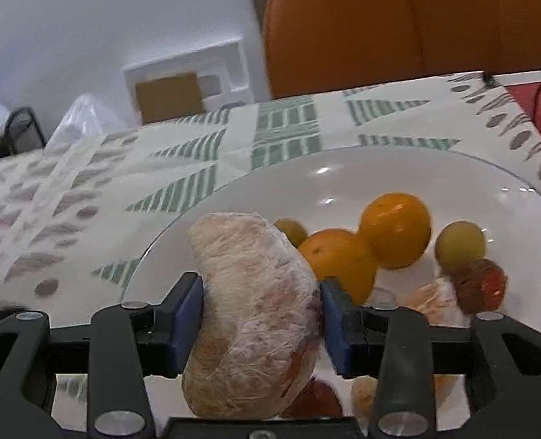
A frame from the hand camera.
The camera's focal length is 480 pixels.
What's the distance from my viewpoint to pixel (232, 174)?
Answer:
I'd estimate 0.373 m.
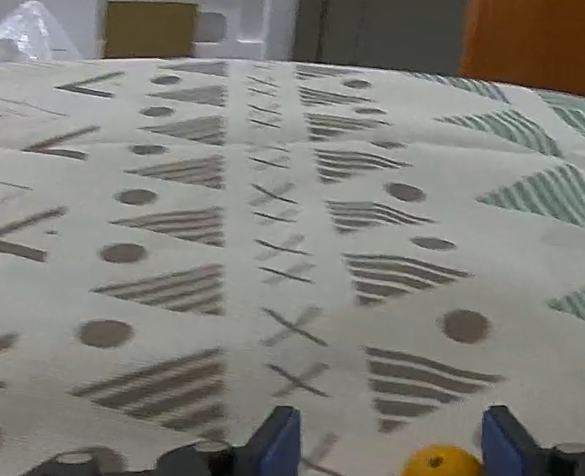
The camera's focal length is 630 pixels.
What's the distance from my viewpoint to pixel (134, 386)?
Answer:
I'd estimate 0.186 m.
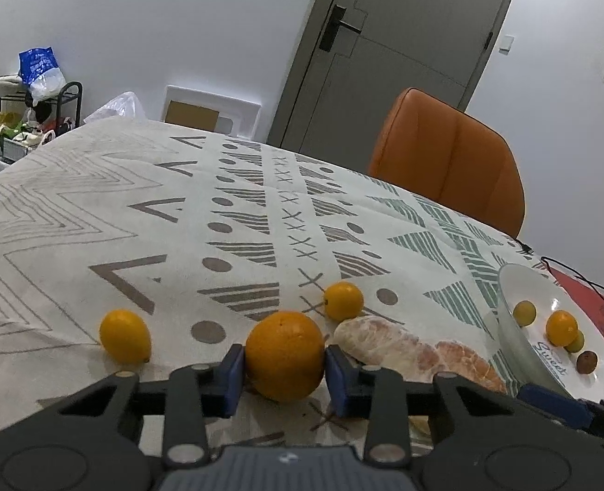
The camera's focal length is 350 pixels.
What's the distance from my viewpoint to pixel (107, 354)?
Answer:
I'd estimate 0.139 m.
